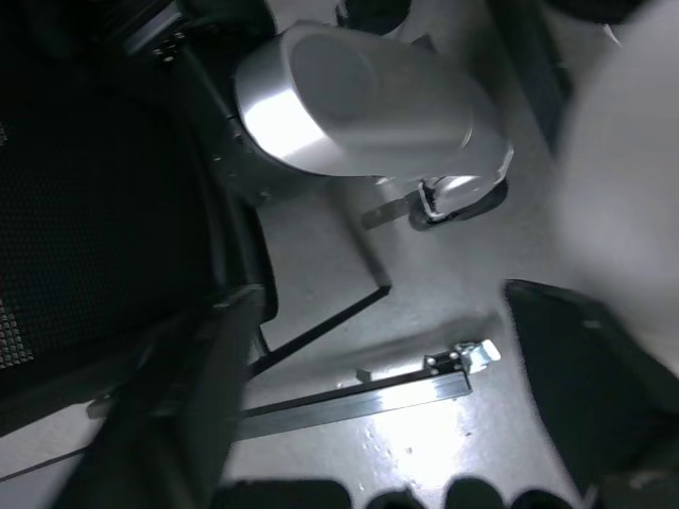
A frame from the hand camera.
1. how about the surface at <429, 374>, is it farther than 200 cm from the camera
no
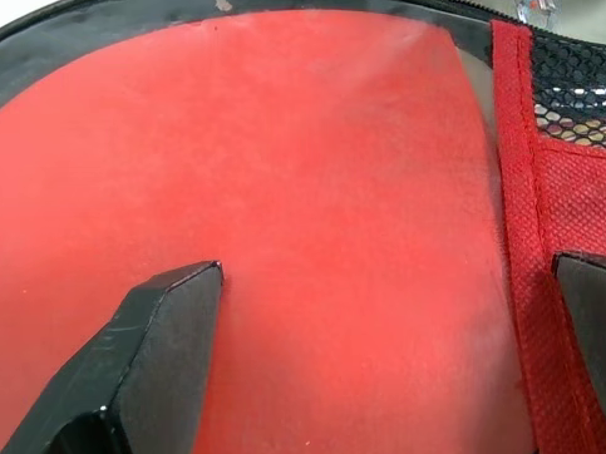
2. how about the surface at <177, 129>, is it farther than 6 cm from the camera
yes
